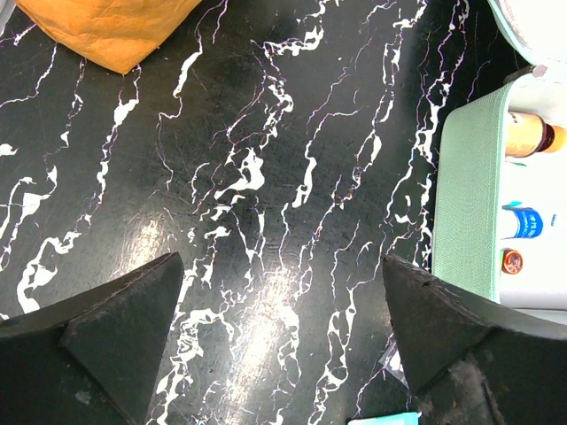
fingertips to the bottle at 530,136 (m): 0.32
